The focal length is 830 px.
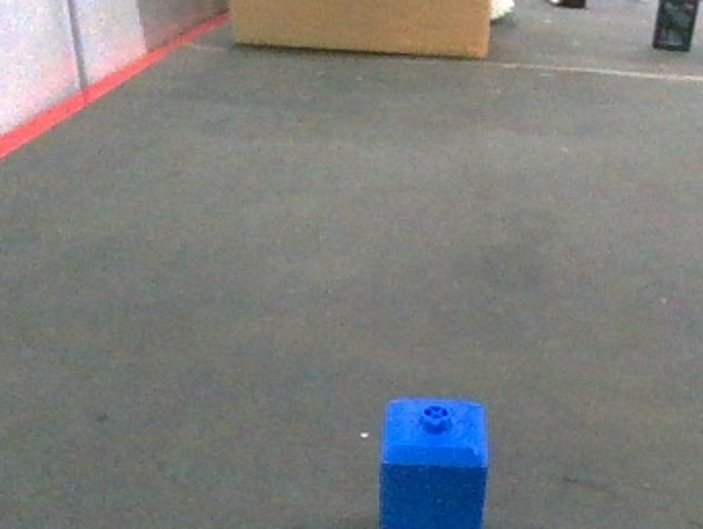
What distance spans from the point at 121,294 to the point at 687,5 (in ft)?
4.479

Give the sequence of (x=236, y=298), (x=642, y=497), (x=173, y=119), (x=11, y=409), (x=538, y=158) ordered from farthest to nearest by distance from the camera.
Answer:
1. (x=173, y=119)
2. (x=538, y=158)
3. (x=236, y=298)
4. (x=11, y=409)
5. (x=642, y=497)

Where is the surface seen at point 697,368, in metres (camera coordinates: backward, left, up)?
(-0.531, -0.233, -0.069)

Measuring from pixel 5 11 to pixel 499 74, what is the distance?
0.727m

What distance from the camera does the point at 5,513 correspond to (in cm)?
41.3

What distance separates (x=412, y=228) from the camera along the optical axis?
2.500 ft

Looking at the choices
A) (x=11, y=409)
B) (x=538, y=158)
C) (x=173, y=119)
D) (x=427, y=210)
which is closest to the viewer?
(x=11, y=409)

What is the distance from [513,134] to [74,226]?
54.9 centimetres

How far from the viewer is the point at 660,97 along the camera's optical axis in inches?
50.02

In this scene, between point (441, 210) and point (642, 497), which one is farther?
point (441, 210)

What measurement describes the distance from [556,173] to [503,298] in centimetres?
33.2

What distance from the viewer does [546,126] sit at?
1099 millimetres

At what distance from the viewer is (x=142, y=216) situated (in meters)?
0.788

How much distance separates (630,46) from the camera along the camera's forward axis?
1677mm

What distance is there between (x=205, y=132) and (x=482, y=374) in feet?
2.039

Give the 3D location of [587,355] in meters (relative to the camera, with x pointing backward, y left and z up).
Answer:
(-0.547, -0.160, -0.062)

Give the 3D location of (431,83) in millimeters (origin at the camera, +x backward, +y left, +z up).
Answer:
(-1319, -127, 281)

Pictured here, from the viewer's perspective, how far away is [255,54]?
149.4 centimetres

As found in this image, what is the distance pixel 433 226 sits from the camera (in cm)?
76.8

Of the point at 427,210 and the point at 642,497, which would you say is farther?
the point at 427,210

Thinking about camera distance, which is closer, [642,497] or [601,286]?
[642,497]

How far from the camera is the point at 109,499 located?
42.0 cm

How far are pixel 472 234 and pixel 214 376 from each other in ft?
1.011
